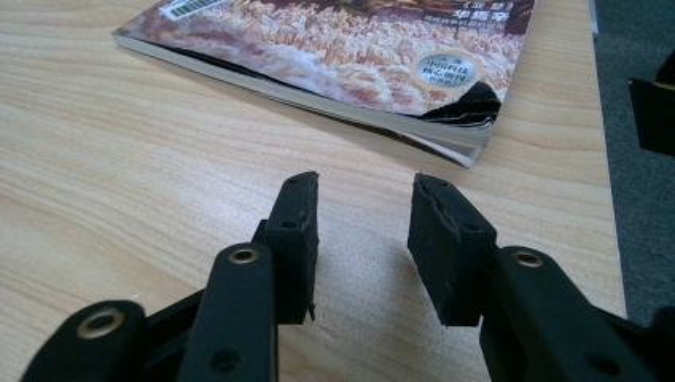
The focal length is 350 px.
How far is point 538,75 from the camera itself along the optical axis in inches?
6.51

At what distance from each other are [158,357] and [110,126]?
0.124m

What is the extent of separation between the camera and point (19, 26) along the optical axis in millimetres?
189

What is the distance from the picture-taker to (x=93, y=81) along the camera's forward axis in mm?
163

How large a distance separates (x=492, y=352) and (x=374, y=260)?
50 millimetres

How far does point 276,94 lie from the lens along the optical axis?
15.0 cm

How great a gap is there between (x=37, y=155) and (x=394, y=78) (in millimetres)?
147

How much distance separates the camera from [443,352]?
9.8 centimetres

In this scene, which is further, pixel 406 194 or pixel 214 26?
pixel 214 26

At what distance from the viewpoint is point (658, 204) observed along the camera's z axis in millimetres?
855

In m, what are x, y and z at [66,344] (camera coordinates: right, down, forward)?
(-0.039, 0.022, 0.049)

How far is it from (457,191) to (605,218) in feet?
0.243

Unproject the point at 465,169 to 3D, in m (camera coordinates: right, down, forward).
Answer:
(0.050, -0.008, 0.134)

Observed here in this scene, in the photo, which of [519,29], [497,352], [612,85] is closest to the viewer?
[497,352]

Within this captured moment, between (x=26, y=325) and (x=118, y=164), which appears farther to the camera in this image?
(x=118, y=164)

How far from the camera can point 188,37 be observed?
6.55 inches

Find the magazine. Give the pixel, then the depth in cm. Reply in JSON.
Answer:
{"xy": [358, 54], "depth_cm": 15.4}

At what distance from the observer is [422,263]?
3.90 inches
